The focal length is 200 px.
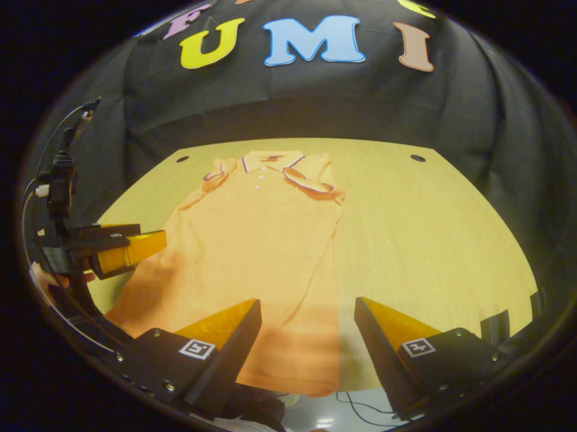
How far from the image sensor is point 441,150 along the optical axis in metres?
0.547

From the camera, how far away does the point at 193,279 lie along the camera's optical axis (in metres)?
0.239

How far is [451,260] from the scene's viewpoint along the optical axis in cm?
21.6

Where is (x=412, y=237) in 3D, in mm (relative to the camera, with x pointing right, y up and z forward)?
(200, -40, 265)

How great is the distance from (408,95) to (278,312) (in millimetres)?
804

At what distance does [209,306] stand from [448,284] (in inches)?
13.13

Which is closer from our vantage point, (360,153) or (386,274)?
(386,274)

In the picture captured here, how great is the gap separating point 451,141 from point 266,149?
0.718 meters

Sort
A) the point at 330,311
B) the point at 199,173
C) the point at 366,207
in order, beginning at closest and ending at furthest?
the point at 330,311 < the point at 366,207 < the point at 199,173

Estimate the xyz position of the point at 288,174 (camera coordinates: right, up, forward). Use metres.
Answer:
(0.000, 0.102, 0.404)

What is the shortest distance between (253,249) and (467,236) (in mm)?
389

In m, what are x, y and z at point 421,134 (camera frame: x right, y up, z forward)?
(0.504, 0.371, 0.547)

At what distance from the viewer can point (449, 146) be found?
1.677ft

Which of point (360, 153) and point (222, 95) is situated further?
point (222, 95)

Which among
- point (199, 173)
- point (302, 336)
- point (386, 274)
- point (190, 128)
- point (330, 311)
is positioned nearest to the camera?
point (302, 336)

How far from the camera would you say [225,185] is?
0.423 m

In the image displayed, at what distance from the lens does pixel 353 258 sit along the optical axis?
0.826 feet

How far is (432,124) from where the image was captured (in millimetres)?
502

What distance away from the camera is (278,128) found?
653 millimetres

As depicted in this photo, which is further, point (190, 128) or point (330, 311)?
point (190, 128)

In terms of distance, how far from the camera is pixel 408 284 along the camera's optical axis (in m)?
0.206

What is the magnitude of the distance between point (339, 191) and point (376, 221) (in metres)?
0.091

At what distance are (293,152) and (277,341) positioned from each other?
1.677ft
